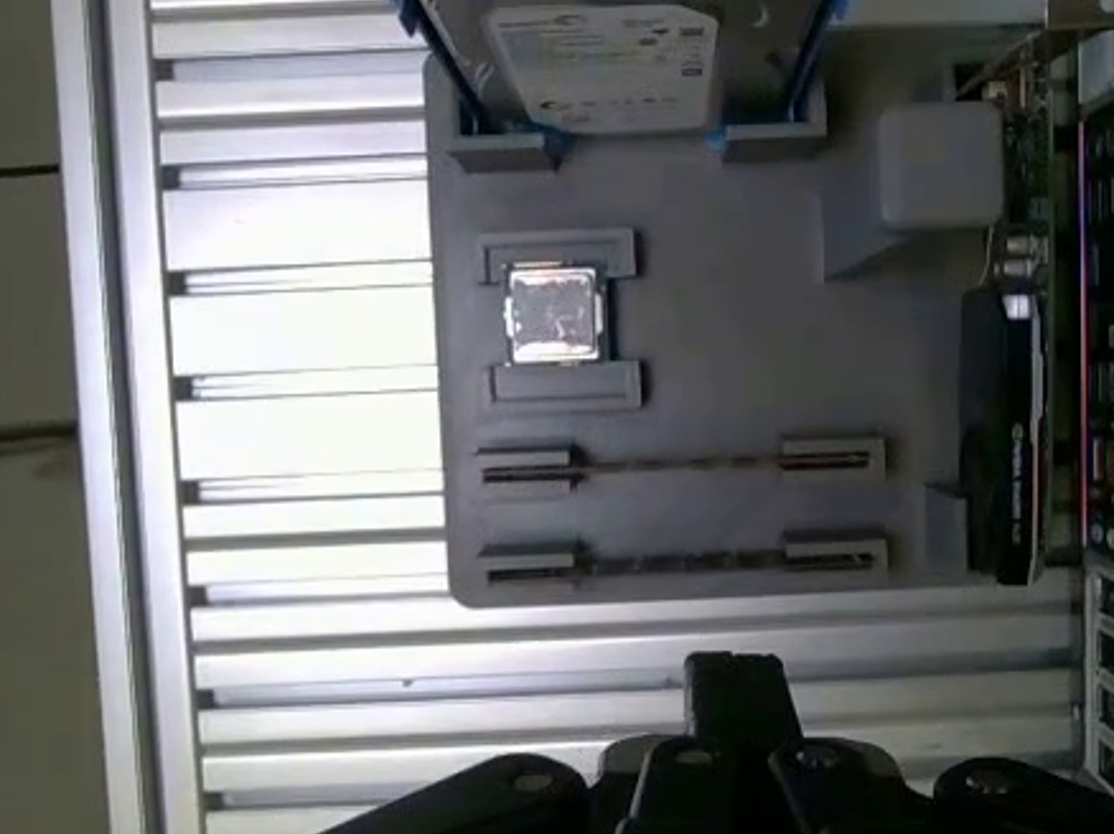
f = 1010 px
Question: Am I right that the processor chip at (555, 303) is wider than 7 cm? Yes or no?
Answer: No

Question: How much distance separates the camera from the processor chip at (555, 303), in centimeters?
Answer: Approx. 35.6 cm

